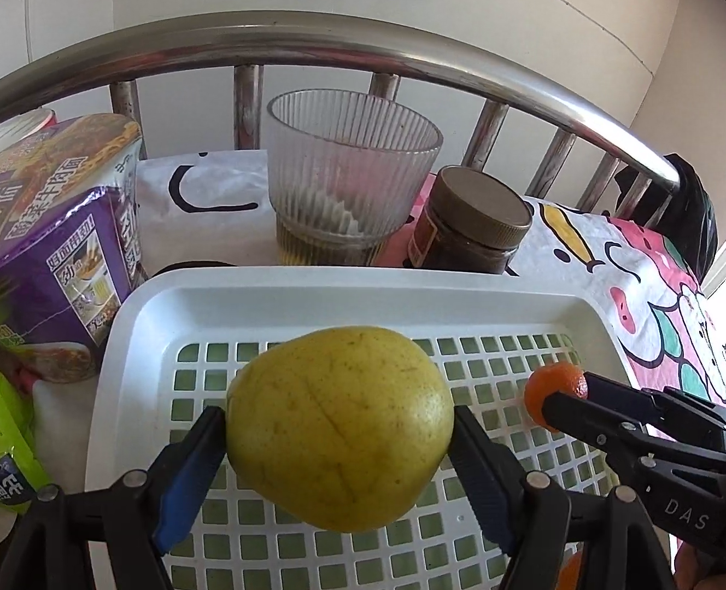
> Give the depth of the steel rail @ <286, 48> relative to the camera.
[A] 0.136 meters [B] 0.247 meters [C] 0.075 meters [D] 0.042 meters
B
> Report the depth value at the white grid tray @ <340, 286>.
[A] 0.337 meters [B] 0.682 meters [C] 0.166 meters
C
> Estimate how far the spot at <562, 445> lies from the yellow-green pear @ <340, 431> in the physical scene.
[A] 1.263 meters [B] 0.163 meters [C] 0.322 meters [D] 0.638 meters
B
> I'd like the distance from the camera to the yellow-green pear @ <340, 431>.
[A] 0.154 meters [B] 0.074 meters [C] 0.107 meters [D] 0.222 meters
B
> What's the as-the-crow-flies distance from the steel rail @ <286, 48> to the white grid tray @ <340, 286>?
[A] 0.248 meters [B] 0.154 meters [C] 0.096 meters
A
> Compute the depth of the spot at <562, 445> in camera coordinates.
[A] 0.161 meters [B] 0.029 meters [C] 0.052 meters [D] 0.091 meters
A
> Tell me the distance between the camera and the spot at <231, 320>.
[A] 0.409 meters [B] 0.257 meters [C] 0.161 meters
C
> How far away does the brown-lidded jar @ <477, 217> sit from the point where this was shot?
[A] 0.057 meters [B] 0.335 meters [C] 0.186 meters [D] 0.103 meters
C
